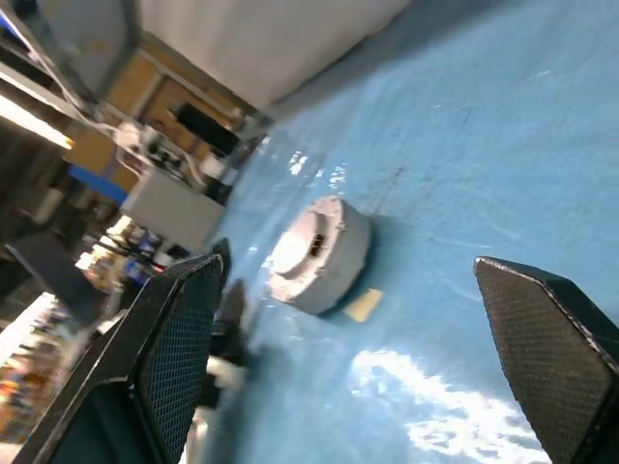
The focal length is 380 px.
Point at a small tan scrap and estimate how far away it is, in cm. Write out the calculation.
Position in the image: (364, 305)
Opposite edges: (351, 317), (379, 290)
Size in pixels = √((379 - 351)² + (317 - 290)²) = 39 px
True size ≈ 2.8 cm
Depth = focal length × true size / size in pixels = 380 × 2.8 / 39 = 27.3 cm
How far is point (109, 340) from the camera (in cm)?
6.5
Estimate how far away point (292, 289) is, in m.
0.280
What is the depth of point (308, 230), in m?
0.285
